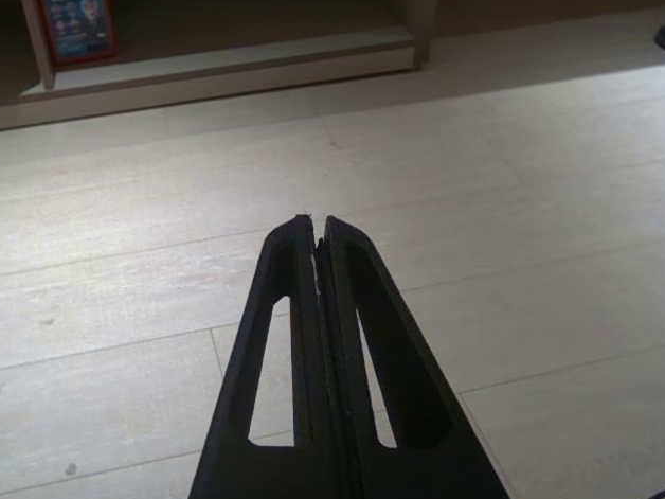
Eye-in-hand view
Prompt: What is the depth value of the spot at pixel (406, 14)? Use a full sentence.
Response: The distance from the camera to the spot at pixel (406, 14) is 1.56 meters.

Prompt: hey which is further back, the spot at pixel (451, 124) or the spot at pixel (448, 37)
Use a full sentence.
Response: Of the two, the spot at pixel (451, 124) and the spot at pixel (448, 37), the farther is the spot at pixel (448, 37).

Prompt: how far is the spot at pixel (89, 395) from the spot at pixel (448, 37) in real life
Use a full sentence.
Response: The vector from the spot at pixel (448, 37) to the spot at pixel (89, 395) has a length of 1.24 meters.

Prompt: Depth check: which is nearer the camera, the spot at pixel (479, 76) or the spot at pixel (89, 395)? Use a full sentence.
Response: Of the spot at pixel (479, 76) and the spot at pixel (89, 395), nearest the camera position is the spot at pixel (89, 395).

Prompt: From where the camera stands, is the spot at pixel (284, 139) or the spot at pixel (445, 342) closer? Use a full sentence.
Response: Comparing how far the spot at pixel (284, 139) and the spot at pixel (445, 342) are from the camera, the nearer is the spot at pixel (445, 342).

Prompt: Estimate, in the real 3D scene, the distance from the spot at pixel (445, 342) to the spot at pixel (406, 14). Use a full sentence.
Response: Measured point to point, the spot at pixel (445, 342) and the spot at pixel (406, 14) are 0.87 meters apart.

